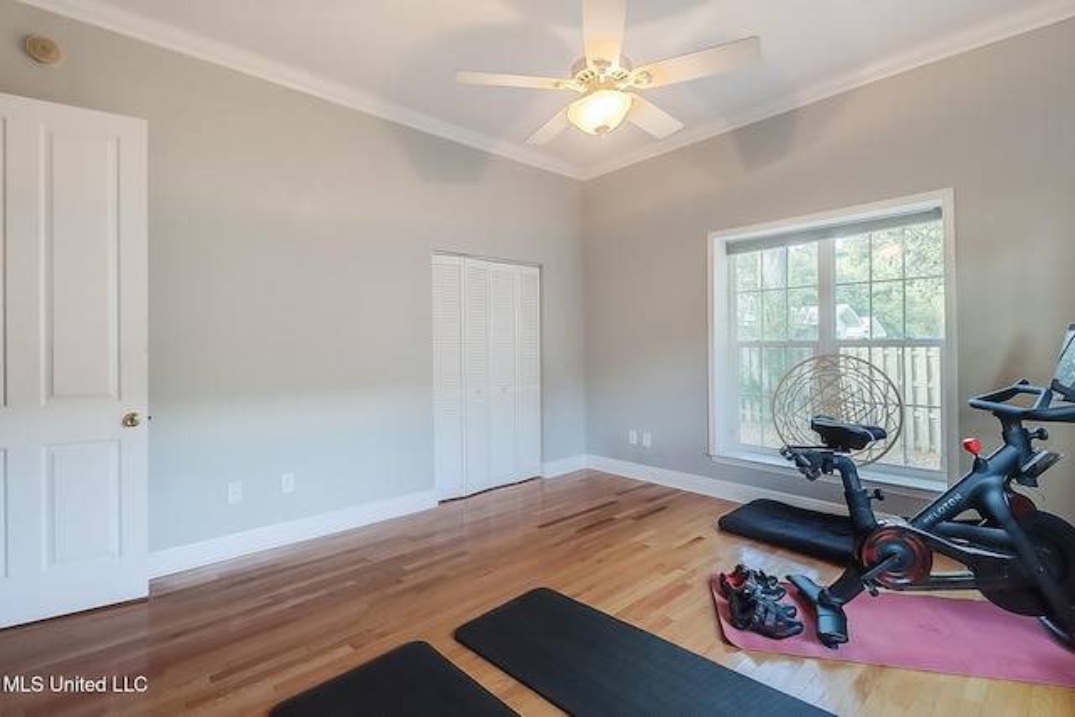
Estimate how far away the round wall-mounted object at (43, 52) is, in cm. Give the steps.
Opposite edges: (24, 43), (62, 57)
True span ~ 19.3 cm
Span in the image = sqrt((62 - 24)**2 + (57 - 43)**2) = 40 px
Focal length ~ 500 px
Depth = focal length * true span / span in the image = 500 * 19.3 / 40 = 241.2 cm
